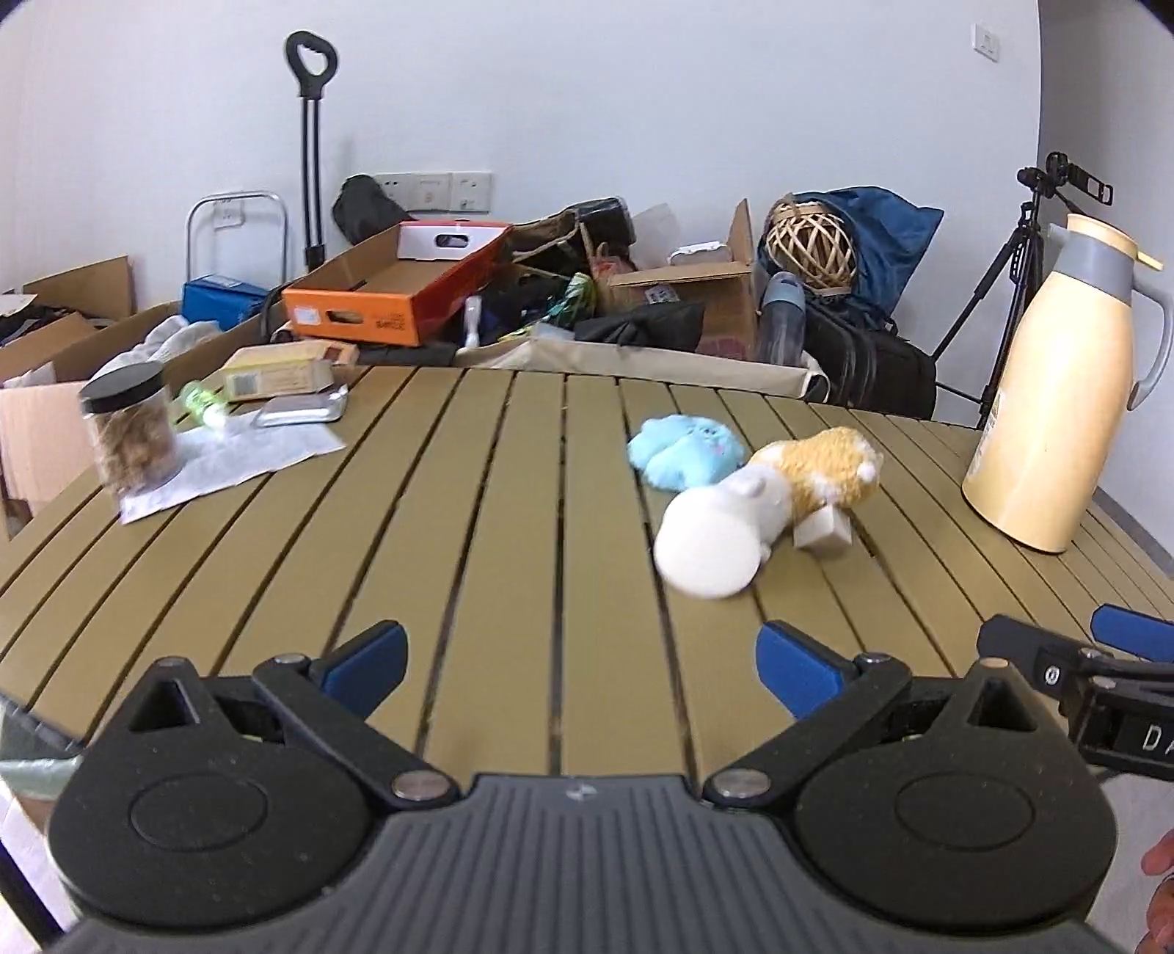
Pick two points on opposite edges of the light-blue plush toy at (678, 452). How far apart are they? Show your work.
Real span ≈ 9.0 cm
Opposite edges: (630, 461), (738, 441)
Span in the image = √((738 − 630)² + (461 − 441)²) = 110 px
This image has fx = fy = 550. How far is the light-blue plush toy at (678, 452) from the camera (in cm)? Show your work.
Distance = focal length × real span ÷ span in the image = 550 × 9.0 ÷ 110 = 45.0 cm
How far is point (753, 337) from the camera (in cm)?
77.8
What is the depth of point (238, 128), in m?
0.869
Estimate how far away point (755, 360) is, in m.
0.765
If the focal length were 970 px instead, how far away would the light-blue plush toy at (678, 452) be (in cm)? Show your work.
Distance = focal length × real span ÷ span in the image = 970 × 9.0 ÷ 110 = 79.4 cm
